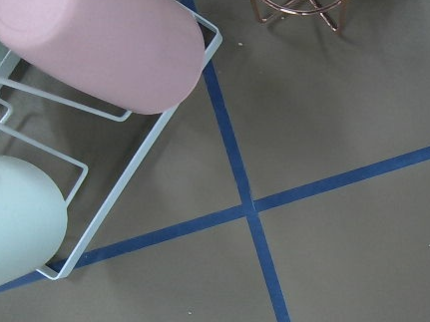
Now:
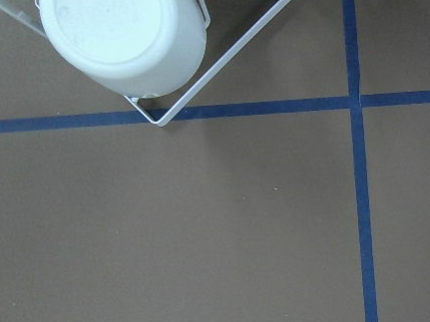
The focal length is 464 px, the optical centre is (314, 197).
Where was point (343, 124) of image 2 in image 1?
[243, 232]
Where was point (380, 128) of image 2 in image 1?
[280, 228]
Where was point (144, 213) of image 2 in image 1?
out of view
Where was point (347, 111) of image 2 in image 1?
[244, 219]
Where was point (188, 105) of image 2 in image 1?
[86, 250]
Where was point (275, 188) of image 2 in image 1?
[189, 312]
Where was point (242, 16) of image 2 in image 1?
[121, 151]
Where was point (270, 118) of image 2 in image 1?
[170, 243]
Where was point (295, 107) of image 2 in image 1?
[192, 227]
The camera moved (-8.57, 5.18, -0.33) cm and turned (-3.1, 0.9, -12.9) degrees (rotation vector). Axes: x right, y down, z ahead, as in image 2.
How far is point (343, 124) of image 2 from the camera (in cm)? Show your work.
Same point in image 1: (243, 232)
Lens distortion: small
Without the rotation = (243, 232) rotated by (3.1, -0.9, 12.9) degrees = (232, 190)
Shift in x = 232 - 343 = -111 px
Pixels from centre = 232 - 314 = -82 px
Depth = (focal length · move right - pixels from centre · move ahead) / shift = (464 · (-8.57) - (-82) · (-0.33)) / (-111) = (-3976.48 - 27.06) / (-111) = -4003.54 / (-111) = 36.1 cm
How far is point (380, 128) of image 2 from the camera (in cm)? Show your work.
Same point in image 1: (280, 228)
Lens distortion: small
Without the rotation = (280, 228) rotated by (3.1, -0.9, 12.9) degrees = (270, 194)
Shift in x = 270 - 380 = -110 px
Pixels from centre = 270 - 314 = -44 px
Depth = (focal length · move right - pixels from centre · move ahead) / shift = (464 · (-8.57) - (-44) · (-0.33)) / (-110) = (-3976.48 - 14.52) / (-110) = -3991 / (-110) = 36.3 cm
